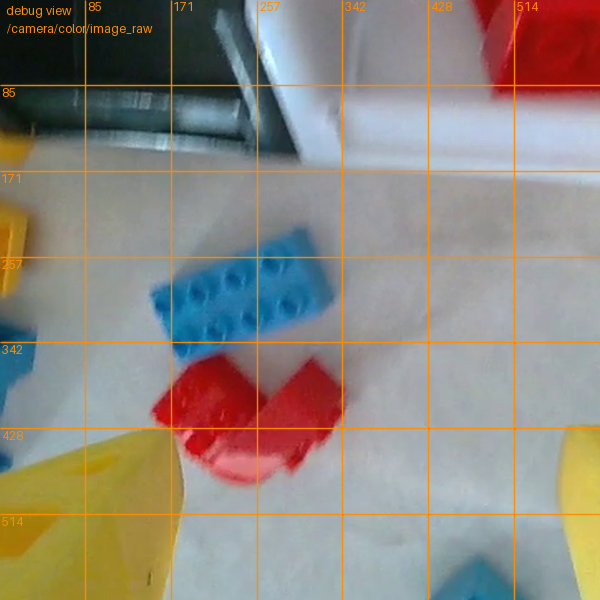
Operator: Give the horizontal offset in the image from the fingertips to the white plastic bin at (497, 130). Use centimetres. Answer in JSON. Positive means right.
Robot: {"right_cm": 3.8}
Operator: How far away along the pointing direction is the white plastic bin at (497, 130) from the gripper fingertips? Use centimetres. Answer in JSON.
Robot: {"value_cm": 11.0}
